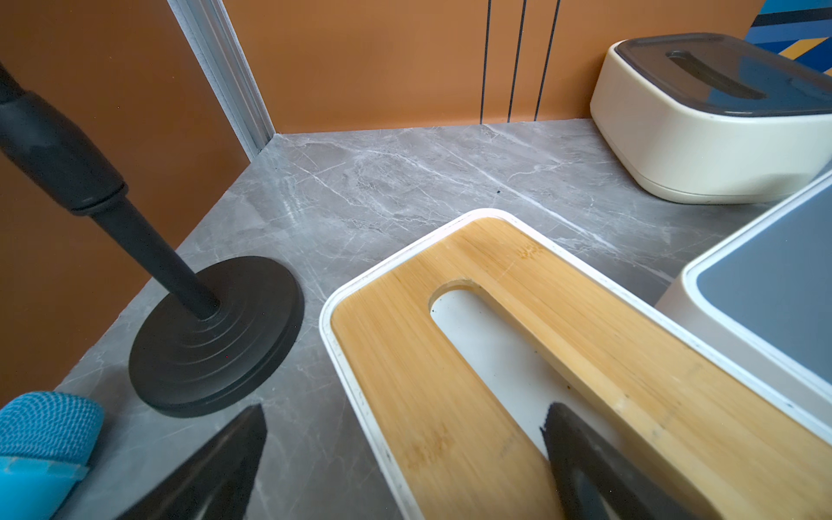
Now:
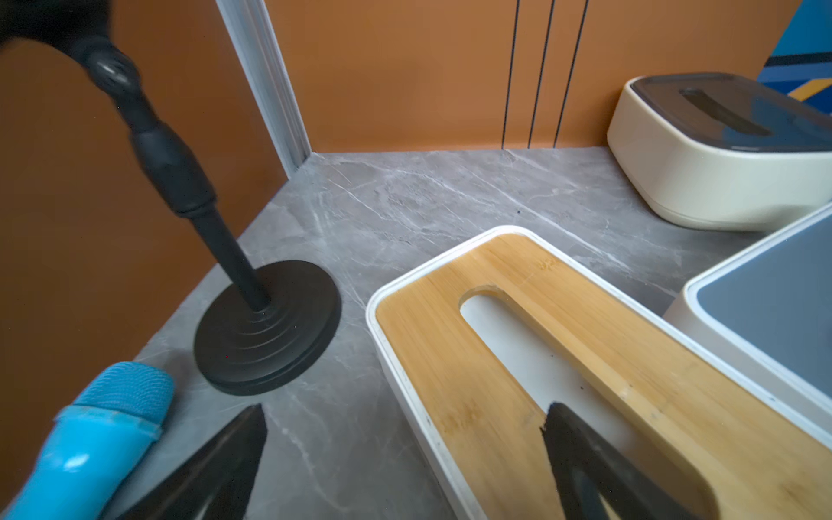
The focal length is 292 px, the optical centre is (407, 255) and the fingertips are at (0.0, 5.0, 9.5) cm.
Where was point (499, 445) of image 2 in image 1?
[473, 481]
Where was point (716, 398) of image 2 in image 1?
[724, 406]
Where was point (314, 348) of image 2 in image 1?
[271, 357]
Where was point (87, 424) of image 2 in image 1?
out of view
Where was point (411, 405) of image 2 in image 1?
[369, 436]
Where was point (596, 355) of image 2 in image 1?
[587, 360]
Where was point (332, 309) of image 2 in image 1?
[292, 310]
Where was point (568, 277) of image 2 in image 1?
[552, 266]
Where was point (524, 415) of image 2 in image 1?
[503, 441]
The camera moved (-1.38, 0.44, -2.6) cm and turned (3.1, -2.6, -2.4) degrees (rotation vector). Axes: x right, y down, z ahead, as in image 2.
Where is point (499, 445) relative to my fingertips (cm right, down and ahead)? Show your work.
Match in image 1: (473, 481)
Lens distortion: small
Without the rotation = (473, 481) rotated by (-3.1, 2.6, 2.4) degrees = (480, 513)
Disparity in y = 513 − 445 = 68 px
Pixels from centre = 513 − 255 = 258 px
Depth = (focal length × move down − pixels from centre × move ahead) ÷ disparity = (292 × 0.44 − 258 × (-2.6)) ÷ 68 = (128.48 − (-670.8)) ÷ 68 = 799.28 ÷ 68 = 11.8 cm
Right of the camera ≈ 3.7 cm
Down from the camera ≈ 7.2 cm
From the fingertips = (right, down, depth) − fingertips = (3.7, 7.2, 11.8) − (0.0, 5.0, 9.5) = (3.7, 2.2, 2.3) cm
Between the fingers? no
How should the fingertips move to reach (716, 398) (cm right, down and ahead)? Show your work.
Match in image 1: (724, 406)
Lens distortion: small
Without the rotation = (724, 406) rotated by (-3.1, 2.6, 2.4) degrees = (758, 450)
Disparity in y = 450 − 398 = 52 px
Pixels from centre = 450 − 255 = 195 px
Depth = (focal length × move down − pixels from centre × move ahead) ÷ disparity = (292 × 0.44 − 195 × (-2.6)) ÷ 52 = (128.48 − (-507)) ÷ 52 = 635.48 ÷ 52 = 12.2 cm
Right of the camera ≈ 13.0 cm
Down from the camera ≈ 5.6 cm
From the fingertips = (right, down, depth) − fingertips = (13.0, 5.6, 12.2) − (0.0, 5.0, 9.5) = (13.0, 0.6, 2.7) cm
Between the fingers? no
